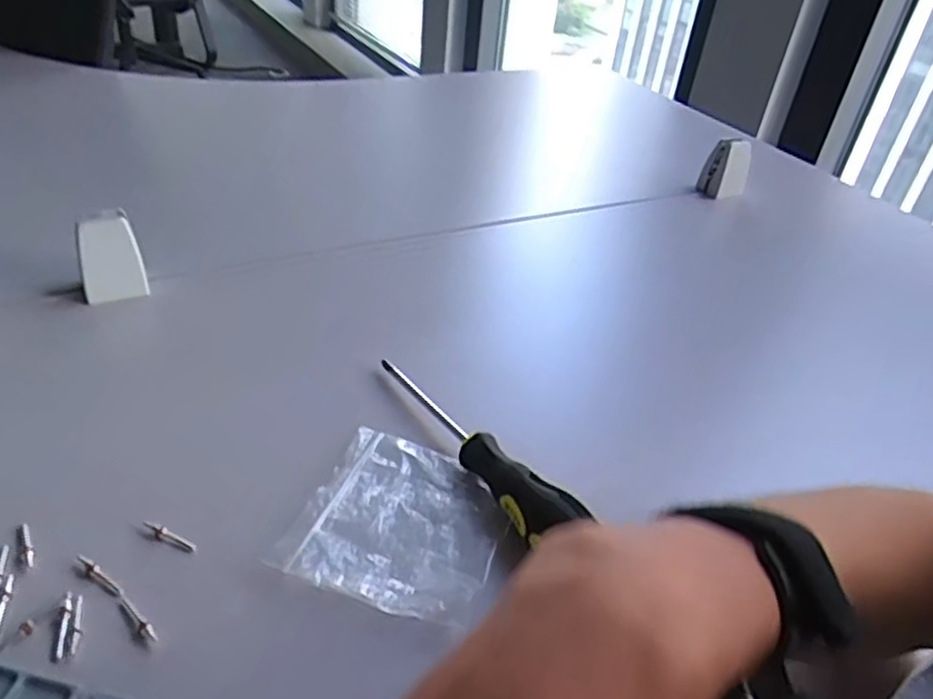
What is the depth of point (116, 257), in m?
0.48
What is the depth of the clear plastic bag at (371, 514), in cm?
36.8
